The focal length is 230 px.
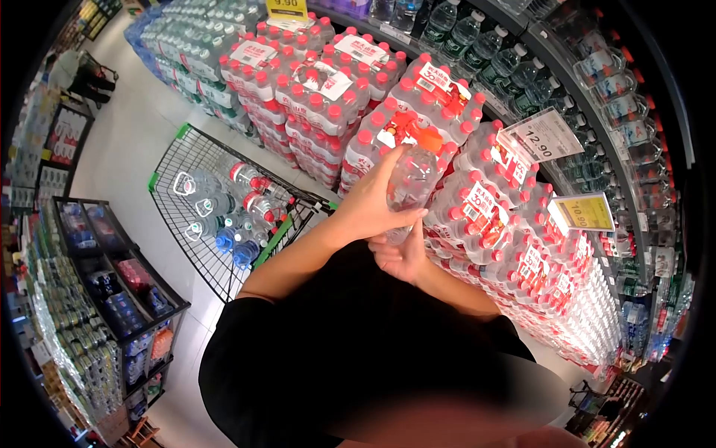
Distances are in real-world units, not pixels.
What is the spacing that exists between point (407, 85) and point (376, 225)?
1.307 feet

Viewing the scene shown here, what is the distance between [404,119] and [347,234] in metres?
0.343

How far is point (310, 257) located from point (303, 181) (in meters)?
1.201

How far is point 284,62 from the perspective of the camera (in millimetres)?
564

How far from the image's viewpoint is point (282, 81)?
52.8 centimetres

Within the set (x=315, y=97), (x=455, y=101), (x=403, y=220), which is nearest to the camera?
(x=403, y=220)

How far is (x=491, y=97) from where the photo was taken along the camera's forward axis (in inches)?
20.26

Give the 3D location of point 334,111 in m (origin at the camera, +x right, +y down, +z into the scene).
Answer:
(-0.040, -0.278, 0.539)

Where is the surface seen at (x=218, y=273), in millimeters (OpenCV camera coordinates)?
(-515, 204, 776)

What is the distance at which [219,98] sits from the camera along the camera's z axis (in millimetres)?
761

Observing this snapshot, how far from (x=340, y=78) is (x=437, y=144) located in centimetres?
40.7

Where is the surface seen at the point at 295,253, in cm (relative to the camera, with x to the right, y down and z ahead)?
(-8.3, 4.9, 33.7)

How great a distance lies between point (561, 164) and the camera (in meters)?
0.526

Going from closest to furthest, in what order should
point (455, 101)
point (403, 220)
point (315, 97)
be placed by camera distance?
point (403, 220) → point (455, 101) → point (315, 97)

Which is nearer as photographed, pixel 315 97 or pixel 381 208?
pixel 381 208

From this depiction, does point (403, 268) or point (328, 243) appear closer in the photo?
point (328, 243)

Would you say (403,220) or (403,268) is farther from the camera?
(403,268)

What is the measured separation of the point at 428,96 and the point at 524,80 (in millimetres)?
322

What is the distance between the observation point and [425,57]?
48.0 cm

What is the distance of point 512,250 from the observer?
0.557m

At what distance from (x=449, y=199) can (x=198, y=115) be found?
214.8cm

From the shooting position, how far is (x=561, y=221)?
52.0 centimetres

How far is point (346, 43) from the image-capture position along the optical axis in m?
0.532
